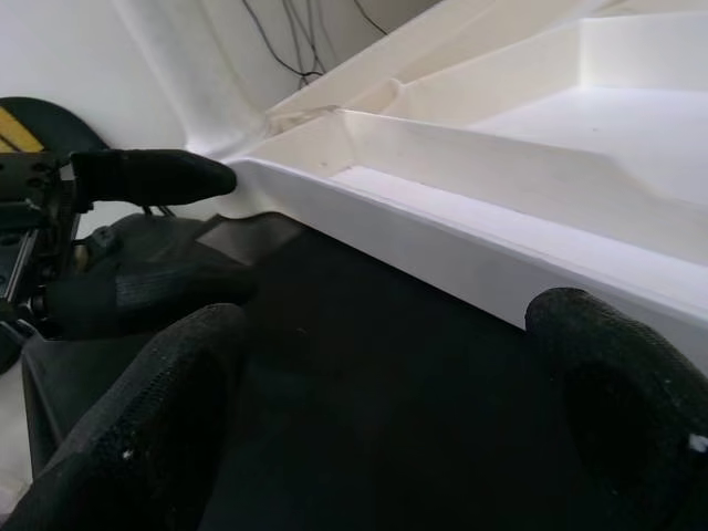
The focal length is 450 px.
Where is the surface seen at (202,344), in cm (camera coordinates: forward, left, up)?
(7.8, 2.6, -1.4)

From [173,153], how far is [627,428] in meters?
0.20

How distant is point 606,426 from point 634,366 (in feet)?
0.04

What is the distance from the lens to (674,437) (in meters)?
0.06

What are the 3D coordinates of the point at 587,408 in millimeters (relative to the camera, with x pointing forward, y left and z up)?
(77, -40, -25)

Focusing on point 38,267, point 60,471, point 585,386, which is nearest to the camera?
point 60,471

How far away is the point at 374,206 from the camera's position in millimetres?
150

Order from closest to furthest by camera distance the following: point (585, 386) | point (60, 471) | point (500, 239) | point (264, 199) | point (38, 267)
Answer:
point (60, 471)
point (585, 386)
point (500, 239)
point (38, 267)
point (264, 199)

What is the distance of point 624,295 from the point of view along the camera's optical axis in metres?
0.09

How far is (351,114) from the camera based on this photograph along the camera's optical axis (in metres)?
0.22

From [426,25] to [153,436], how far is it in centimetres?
27.6

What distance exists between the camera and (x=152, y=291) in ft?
0.48

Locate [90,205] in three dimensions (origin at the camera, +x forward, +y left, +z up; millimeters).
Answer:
(202, 120, 26)

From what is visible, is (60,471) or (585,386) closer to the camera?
(60,471)

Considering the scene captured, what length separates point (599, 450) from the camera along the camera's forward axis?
0.245 ft

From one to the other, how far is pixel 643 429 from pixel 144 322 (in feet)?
0.45

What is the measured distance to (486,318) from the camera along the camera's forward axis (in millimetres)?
149

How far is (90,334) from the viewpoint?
150 mm

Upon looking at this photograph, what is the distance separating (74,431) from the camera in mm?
62

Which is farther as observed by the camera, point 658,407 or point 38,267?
point 38,267

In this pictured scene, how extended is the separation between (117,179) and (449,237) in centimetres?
15.6

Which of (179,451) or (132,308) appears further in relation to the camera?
(132,308)

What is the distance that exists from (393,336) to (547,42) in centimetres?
17.7
